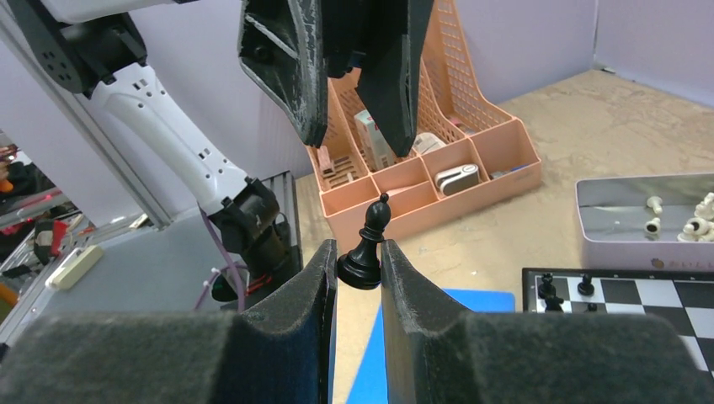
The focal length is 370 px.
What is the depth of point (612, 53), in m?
0.765
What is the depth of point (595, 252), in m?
0.396
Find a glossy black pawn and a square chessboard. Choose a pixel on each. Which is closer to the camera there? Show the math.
Glossy black pawn: pixel (358, 264), depth: about 13.7 cm
Square chessboard: pixel (670, 295), depth: about 35.5 cm
Compare the depths: 13.7 < 35.5
Answer: glossy black pawn
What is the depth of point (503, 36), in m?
0.751
